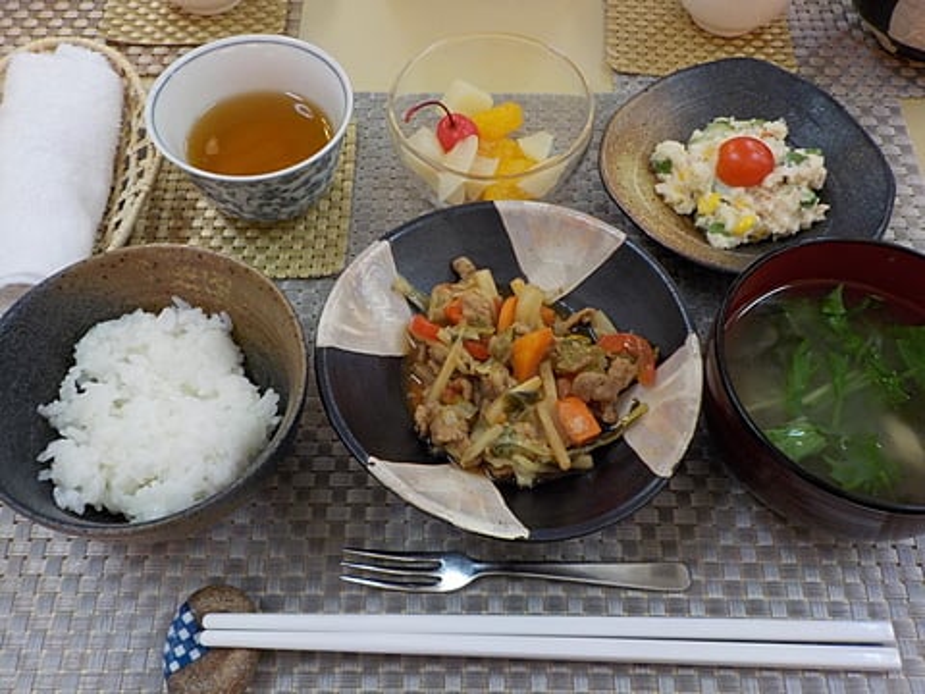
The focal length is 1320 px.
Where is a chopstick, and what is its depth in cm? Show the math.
Location: (575, 637)
Opposite edges: (205, 631), (898, 654)
Size in the image = √((898 - 205)² + (654 - 631)²) = 693 px
Real size ≈ 22.9 cm
Depth = focal length · real size / size in the image = 1320 · 22.9 / 693 = 43.6 cm
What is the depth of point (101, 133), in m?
0.548
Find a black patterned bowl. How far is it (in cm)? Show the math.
Location: (542, 263)
Opposite edges: (318, 324), (696, 401)
Size in the image = √((696 - 318)² + (401 - 324)²) = 386 px
Real size ≈ 14.1 cm
Depth = focal length · real size / size in the image = 1320 · 14.1 / 386 = 48.2 cm
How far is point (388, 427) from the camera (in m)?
0.471
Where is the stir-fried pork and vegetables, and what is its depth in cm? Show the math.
Location: (517, 376)
Opposite edges: (409, 336), (638, 417)
Size in the image = √((638 - 409)² + (417 - 336)²) = 243 px
Real size ≈ 8.8 cm
Depth = focal length · real size / size in the image = 1320 · 8.8 / 243 = 47.8 cm
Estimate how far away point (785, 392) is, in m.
0.480
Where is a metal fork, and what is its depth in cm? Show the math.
Location: (469, 571)
Opposite edges: (342, 563), (688, 575)
Size in the image = √((688 - 342)² + (575 - 563)²) = 346 px
Real size ≈ 12.1 cm
Depth = focal length · real size / size in the image = 1320 · 12.1 / 346 = 46.2 cm
